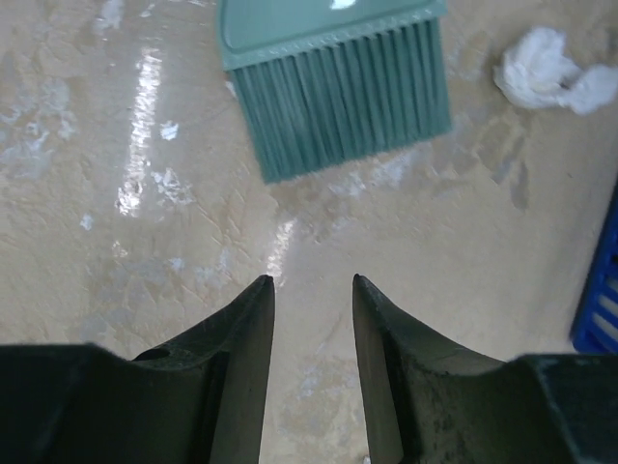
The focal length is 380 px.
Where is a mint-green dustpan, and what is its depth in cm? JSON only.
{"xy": [340, 81], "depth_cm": 20.9}
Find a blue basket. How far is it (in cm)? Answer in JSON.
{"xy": [595, 326], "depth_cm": 27.2}
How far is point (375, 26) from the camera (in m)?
0.20
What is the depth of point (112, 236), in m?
0.22
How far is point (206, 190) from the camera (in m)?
0.22
